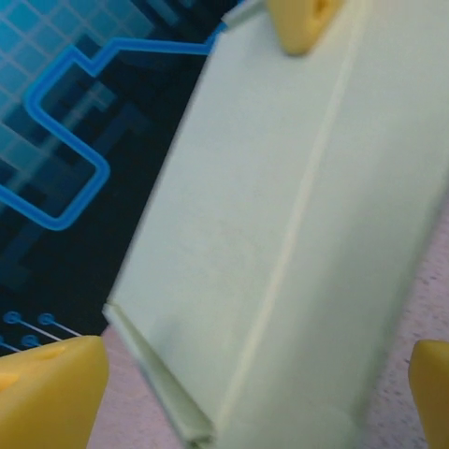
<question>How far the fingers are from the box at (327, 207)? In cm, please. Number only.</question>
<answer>4.2</answer>
